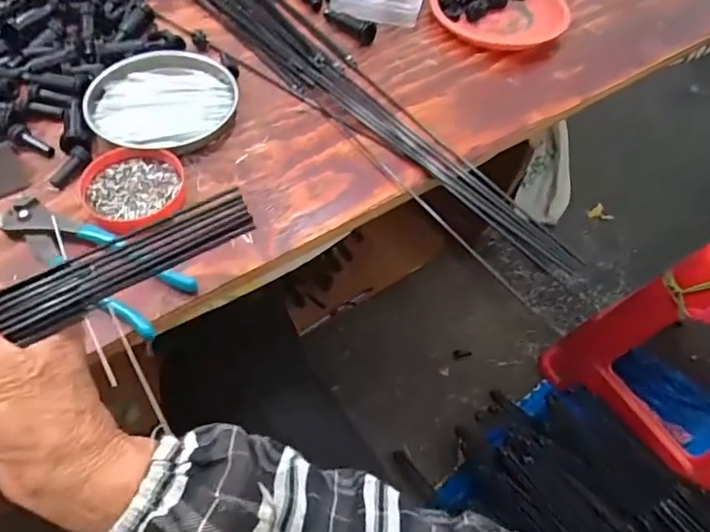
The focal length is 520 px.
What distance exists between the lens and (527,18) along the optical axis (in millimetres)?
609

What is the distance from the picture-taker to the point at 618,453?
3.147 ft

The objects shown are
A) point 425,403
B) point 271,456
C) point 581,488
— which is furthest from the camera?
point 425,403

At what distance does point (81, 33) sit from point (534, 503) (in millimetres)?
949

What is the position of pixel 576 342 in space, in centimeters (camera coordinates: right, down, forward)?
(46.8, 16.1, 112.2)

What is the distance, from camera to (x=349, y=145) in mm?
480

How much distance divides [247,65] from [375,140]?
165 millimetres

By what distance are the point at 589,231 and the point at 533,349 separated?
46.4 centimetres

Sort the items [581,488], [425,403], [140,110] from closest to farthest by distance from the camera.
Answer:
[140,110] < [581,488] < [425,403]

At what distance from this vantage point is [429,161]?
1.551ft

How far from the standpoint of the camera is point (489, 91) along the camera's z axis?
1.761ft

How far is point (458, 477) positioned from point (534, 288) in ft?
1.807

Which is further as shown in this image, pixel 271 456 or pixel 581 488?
pixel 581 488

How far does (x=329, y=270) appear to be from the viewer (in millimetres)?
1275

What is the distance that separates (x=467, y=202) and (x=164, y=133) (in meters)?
0.277

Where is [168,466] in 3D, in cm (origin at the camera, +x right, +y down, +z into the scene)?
(-9.0, 9.7, 25.4)

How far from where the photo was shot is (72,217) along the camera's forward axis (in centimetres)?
41.6

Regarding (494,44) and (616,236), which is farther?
(616,236)

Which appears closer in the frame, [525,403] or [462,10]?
[462,10]

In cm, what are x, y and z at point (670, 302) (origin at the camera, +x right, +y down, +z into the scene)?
(51.7, 5.9, 87.0)

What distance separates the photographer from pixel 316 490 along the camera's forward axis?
11.09 inches

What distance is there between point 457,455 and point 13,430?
0.972 m

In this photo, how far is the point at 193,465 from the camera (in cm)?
25.5
